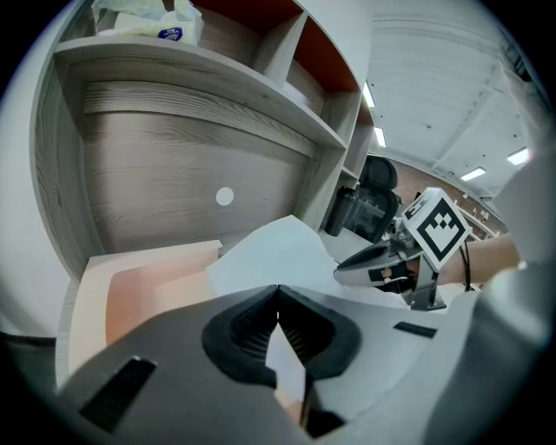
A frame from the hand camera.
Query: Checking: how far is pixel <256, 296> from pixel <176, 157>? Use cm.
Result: Approximately 28.3 cm
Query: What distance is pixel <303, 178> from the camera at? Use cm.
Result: Approximately 48.8 cm
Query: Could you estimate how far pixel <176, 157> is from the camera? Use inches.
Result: Approximately 8.0 in
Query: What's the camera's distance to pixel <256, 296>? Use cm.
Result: Approximately 8.5 cm
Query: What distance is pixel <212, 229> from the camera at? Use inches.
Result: Approximately 13.3 in
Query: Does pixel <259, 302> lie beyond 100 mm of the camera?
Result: Nope
